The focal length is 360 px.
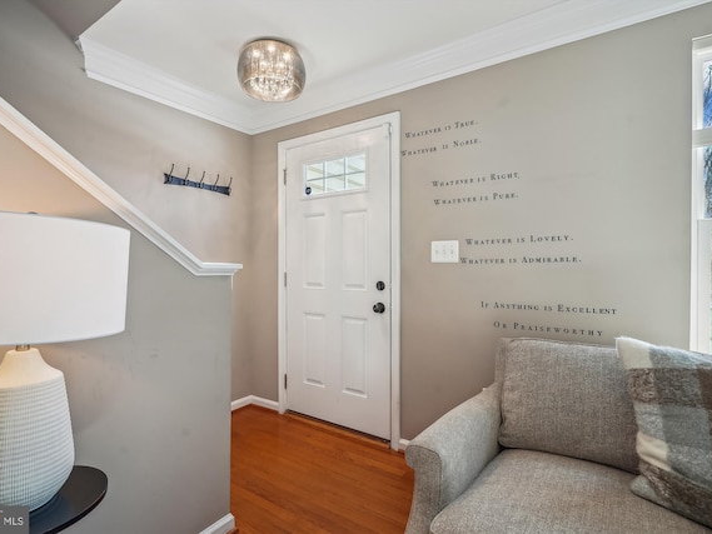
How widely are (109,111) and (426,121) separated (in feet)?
6.34

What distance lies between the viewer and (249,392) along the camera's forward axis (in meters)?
3.00

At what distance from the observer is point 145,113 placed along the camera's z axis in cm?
232

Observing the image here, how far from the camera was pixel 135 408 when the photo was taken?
127 centimetres

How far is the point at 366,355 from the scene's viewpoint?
245cm

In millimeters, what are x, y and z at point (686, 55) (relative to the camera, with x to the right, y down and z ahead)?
(1409, -904, 1588)

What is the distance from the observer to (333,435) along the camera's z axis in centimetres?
245

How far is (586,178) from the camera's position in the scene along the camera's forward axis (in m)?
1.78

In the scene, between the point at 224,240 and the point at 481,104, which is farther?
the point at 224,240

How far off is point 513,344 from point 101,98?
2.66 meters

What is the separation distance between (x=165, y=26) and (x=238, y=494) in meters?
2.48

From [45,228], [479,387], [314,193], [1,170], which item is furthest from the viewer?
[314,193]

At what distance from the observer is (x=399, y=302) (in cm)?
230

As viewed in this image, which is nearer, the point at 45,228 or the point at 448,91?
the point at 45,228

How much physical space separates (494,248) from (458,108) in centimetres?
84

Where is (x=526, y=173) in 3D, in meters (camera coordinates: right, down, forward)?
(0.89, -0.49, 1.92)

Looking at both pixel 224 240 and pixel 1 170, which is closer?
pixel 1 170

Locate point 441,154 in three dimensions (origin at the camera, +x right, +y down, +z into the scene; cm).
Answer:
(51, -67, 217)

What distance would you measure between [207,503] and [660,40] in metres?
2.81

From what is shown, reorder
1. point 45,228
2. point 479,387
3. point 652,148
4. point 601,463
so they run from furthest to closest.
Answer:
point 479,387 > point 652,148 > point 601,463 > point 45,228

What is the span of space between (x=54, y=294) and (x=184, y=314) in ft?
2.34

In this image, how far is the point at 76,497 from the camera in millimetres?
892

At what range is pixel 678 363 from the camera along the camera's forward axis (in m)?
1.14
